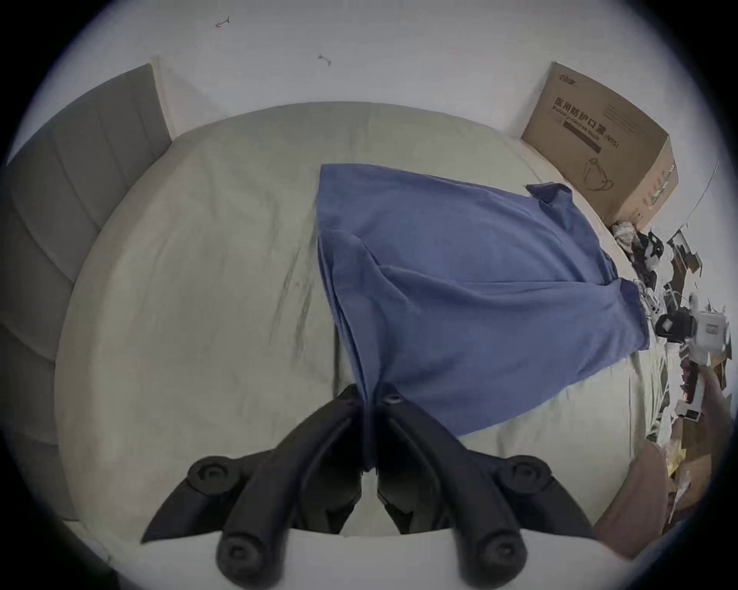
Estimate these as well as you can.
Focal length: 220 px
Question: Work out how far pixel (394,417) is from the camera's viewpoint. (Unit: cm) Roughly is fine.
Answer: 7

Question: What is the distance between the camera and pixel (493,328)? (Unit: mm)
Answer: 184

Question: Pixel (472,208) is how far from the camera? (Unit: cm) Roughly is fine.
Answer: 27

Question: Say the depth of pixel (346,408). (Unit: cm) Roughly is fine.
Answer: 8

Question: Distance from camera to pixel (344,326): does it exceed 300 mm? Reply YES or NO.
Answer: NO.

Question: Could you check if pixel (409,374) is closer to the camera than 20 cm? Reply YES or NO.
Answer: YES.

